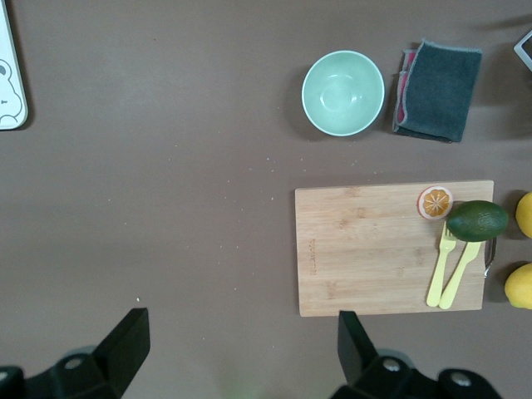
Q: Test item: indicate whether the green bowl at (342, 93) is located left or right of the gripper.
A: right
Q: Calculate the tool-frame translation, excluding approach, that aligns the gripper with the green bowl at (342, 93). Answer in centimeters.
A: right by 13.2 centimeters, up by 18.8 centimeters
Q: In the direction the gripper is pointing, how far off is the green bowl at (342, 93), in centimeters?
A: roughly 36.4 centimeters
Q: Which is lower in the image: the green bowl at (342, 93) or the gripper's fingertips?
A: the gripper's fingertips
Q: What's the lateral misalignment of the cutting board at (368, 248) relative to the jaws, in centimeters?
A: right by 18.8 centimeters
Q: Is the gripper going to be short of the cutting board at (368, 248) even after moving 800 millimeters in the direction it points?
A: nope
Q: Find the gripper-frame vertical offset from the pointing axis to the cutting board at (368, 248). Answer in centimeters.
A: down by 6.9 centimeters
